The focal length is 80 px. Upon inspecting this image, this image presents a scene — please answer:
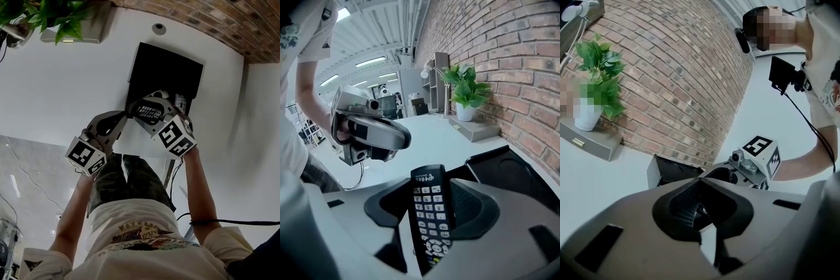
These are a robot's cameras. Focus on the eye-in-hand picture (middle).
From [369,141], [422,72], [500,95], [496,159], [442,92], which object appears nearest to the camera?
[369,141]

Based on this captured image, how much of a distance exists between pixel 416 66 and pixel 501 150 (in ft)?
11.96

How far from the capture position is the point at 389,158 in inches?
6.79

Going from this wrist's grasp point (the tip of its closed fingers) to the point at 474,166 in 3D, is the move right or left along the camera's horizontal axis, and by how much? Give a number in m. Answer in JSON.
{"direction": "right", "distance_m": 0.101}

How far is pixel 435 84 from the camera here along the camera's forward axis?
0.88 meters

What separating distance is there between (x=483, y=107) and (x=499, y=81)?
0.578 ft

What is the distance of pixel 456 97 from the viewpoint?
30.2 centimetres

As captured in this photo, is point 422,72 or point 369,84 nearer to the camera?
point 422,72

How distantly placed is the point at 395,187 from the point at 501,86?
20.22 inches

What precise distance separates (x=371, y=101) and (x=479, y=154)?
251mm

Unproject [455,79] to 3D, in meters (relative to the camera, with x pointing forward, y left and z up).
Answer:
(0.357, -0.182, 0.325)

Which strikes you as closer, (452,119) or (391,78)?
(452,119)

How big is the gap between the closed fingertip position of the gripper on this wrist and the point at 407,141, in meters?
0.06

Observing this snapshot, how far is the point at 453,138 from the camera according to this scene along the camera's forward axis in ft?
1.19

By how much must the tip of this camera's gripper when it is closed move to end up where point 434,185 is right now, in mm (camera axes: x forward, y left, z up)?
(-19, -9, -1)

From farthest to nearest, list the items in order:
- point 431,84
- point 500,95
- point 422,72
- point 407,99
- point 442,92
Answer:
point 407,99
point 431,84
point 442,92
point 422,72
point 500,95

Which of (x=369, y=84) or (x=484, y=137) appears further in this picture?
(x=369, y=84)

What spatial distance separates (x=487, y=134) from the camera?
30.6cm

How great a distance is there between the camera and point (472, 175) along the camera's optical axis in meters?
0.13

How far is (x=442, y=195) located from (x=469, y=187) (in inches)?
1.30

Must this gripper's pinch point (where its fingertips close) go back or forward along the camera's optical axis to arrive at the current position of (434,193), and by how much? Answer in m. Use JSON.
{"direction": "back", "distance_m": 0.023}

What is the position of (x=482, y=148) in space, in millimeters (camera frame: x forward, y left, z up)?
(269, -243, -34)

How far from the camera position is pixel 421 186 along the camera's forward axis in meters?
0.09

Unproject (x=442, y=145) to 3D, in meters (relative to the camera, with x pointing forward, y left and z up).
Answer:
(0.328, -0.092, -0.024)

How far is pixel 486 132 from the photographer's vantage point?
11.74 inches

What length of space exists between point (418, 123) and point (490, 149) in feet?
1.52

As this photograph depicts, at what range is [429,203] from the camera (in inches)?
3.26
